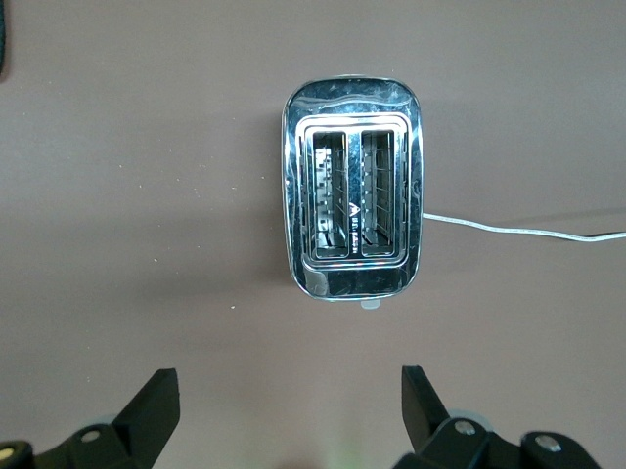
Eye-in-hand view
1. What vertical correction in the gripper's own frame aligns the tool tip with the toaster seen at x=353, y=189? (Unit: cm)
Move 8.1 cm up.
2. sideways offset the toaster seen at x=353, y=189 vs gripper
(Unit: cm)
It comes to 5.5 cm to the right.
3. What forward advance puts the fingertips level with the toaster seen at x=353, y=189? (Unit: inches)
10.2 in or so.
